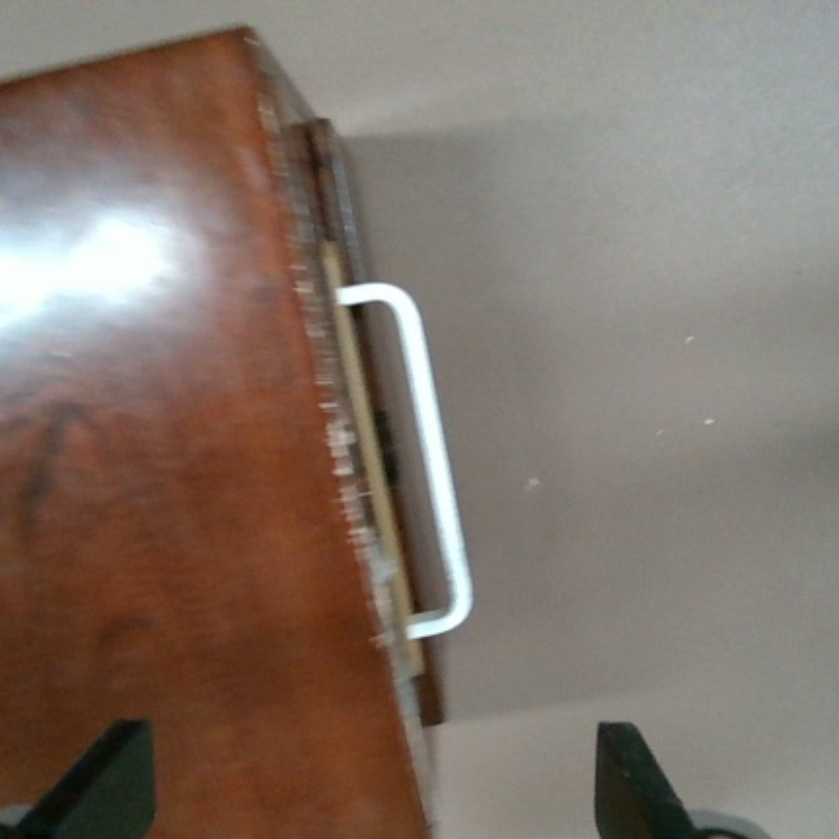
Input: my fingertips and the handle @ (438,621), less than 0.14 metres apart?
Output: no
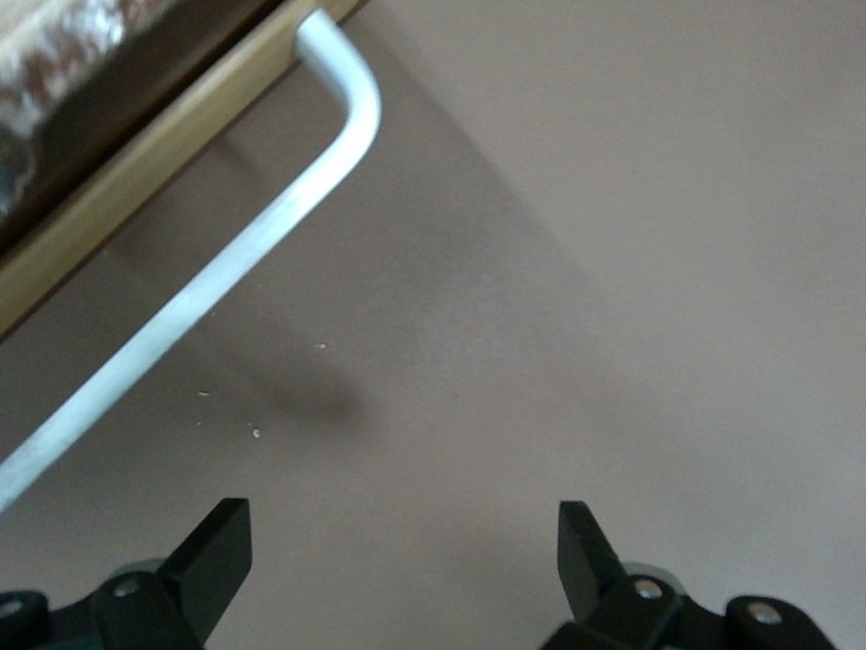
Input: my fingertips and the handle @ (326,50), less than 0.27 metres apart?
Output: yes
